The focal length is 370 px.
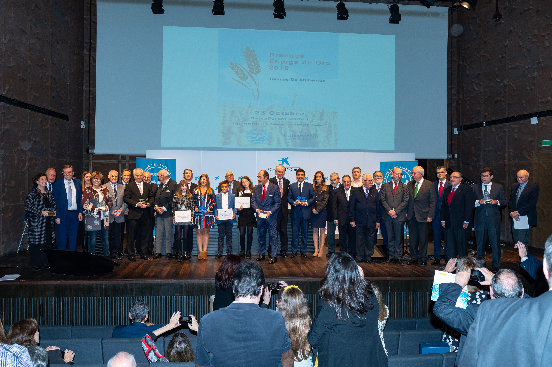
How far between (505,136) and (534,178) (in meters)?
1.15

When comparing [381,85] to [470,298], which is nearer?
[470,298]

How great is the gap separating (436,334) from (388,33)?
6695 millimetres

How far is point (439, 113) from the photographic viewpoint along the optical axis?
26.0 feet

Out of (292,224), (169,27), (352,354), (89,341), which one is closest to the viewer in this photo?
(352,354)

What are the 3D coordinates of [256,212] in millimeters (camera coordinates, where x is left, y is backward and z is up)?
(295, -5727, -448)

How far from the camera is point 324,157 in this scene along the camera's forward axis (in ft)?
25.7

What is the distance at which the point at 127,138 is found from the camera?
7.36 metres

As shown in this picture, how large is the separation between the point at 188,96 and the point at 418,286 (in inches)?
216

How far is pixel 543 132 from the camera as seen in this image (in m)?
6.68

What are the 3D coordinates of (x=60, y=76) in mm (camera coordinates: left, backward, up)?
(4360, -7487, 2174)

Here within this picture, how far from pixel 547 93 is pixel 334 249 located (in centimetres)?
472

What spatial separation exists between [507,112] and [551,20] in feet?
5.76

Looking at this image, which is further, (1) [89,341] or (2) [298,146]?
(2) [298,146]

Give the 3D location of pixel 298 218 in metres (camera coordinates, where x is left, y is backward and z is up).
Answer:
(-0.36, -6.03, -0.57)

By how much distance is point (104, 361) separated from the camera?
249cm

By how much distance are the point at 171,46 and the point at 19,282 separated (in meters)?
5.12

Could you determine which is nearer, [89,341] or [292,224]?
[89,341]

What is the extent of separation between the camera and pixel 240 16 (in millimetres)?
7624

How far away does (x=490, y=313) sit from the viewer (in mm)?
1183

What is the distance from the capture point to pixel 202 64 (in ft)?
24.4

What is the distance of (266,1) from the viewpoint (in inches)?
306

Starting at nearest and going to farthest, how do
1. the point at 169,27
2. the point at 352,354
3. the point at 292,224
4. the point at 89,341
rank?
the point at 352,354, the point at 89,341, the point at 292,224, the point at 169,27
